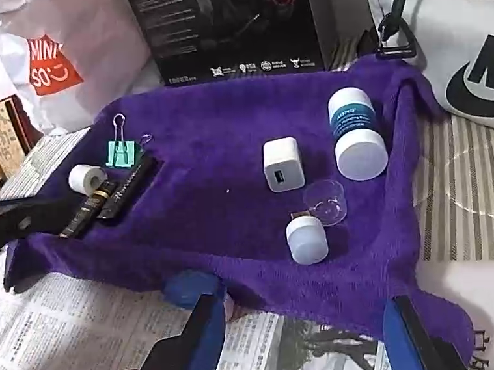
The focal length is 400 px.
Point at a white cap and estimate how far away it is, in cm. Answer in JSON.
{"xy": [362, 158], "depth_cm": 27.1}
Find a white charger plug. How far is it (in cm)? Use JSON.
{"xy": [283, 170], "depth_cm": 28.4}
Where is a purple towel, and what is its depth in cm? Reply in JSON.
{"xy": [211, 214], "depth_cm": 29.7}
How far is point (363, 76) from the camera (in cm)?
32.6
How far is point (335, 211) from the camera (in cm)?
27.1
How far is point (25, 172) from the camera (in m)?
0.451
